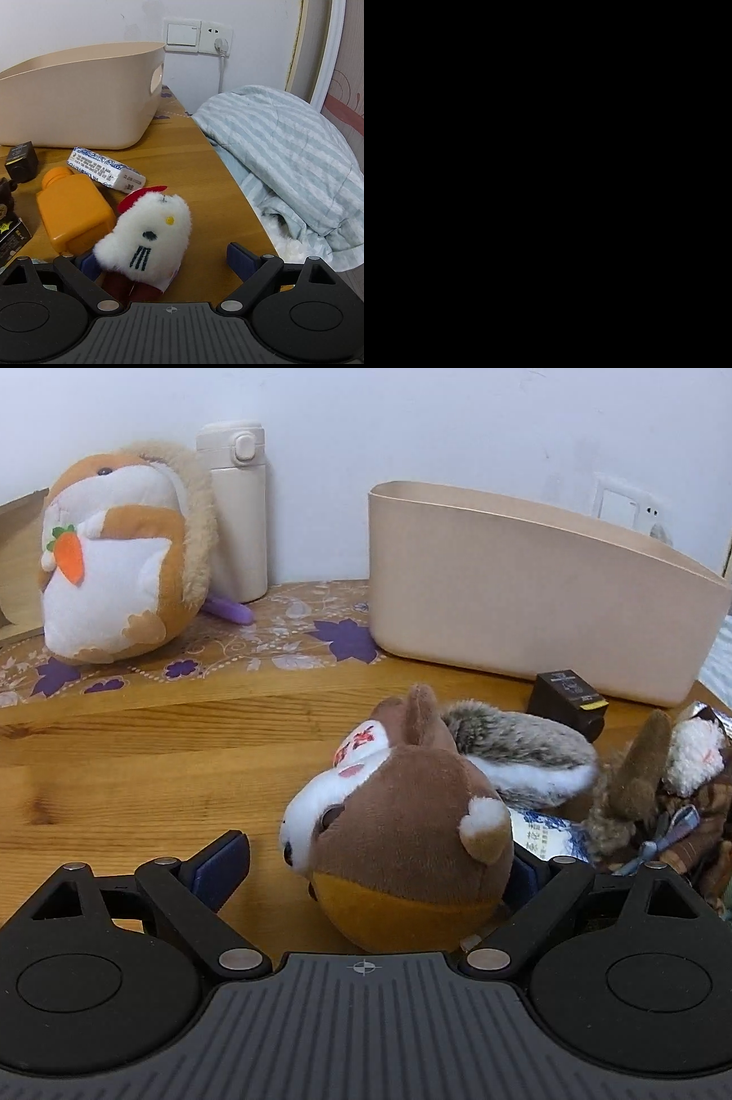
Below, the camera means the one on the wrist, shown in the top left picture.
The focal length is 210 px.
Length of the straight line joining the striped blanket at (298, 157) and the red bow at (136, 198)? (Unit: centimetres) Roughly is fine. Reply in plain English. About 24 cm.
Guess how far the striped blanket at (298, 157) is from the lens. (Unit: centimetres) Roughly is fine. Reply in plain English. I'd estimate 27 cm.
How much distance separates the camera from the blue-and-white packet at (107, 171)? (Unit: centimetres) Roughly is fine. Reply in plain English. 16 cm.
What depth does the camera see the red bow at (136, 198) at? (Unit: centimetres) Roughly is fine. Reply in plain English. Somewhere near 14 cm.
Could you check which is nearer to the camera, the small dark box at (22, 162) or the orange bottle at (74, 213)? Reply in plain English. The orange bottle, it seems.
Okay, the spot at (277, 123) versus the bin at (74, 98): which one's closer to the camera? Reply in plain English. It's the bin at (74, 98).
